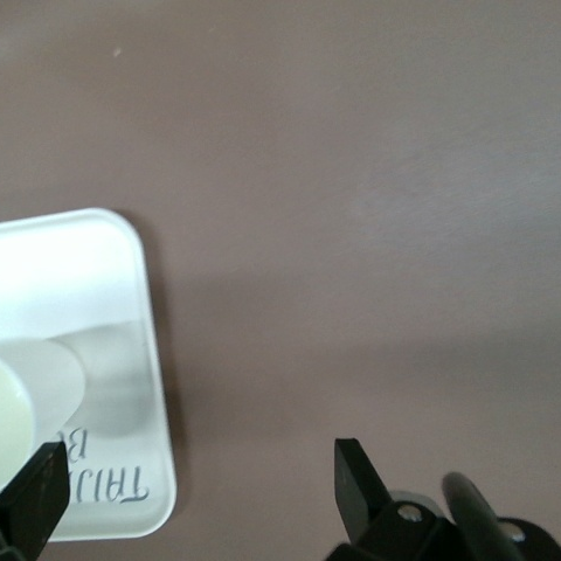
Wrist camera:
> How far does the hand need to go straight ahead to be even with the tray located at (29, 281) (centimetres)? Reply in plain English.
Depth-wise, along the approach, the tray located at (29, 281) lies in front of the fingers by 15.6 centimetres.
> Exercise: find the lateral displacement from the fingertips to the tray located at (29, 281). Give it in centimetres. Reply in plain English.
The side offset from the fingertips to the tray located at (29, 281) works out to 12.7 centimetres left.
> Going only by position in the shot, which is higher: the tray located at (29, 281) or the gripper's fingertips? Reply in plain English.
In the shot, the tray located at (29, 281) appears higher than the gripper's fingertips.
